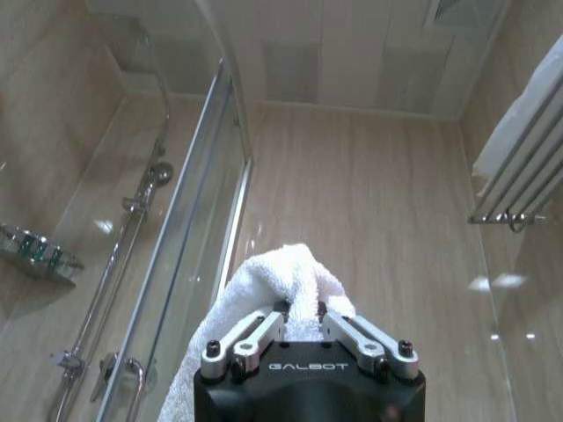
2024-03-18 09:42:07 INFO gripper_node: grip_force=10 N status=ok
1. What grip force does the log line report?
10 N
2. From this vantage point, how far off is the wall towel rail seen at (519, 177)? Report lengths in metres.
~0.84 m
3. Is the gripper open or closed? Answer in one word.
Closed
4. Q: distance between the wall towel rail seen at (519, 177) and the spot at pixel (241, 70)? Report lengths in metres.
~1.26 m
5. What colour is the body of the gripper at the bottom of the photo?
The gripper's body is black.
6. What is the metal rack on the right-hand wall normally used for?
It is normally used for holding or hanging towels.
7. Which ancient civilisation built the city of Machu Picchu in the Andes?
Machu Picchu was built by the Inca civilisation.
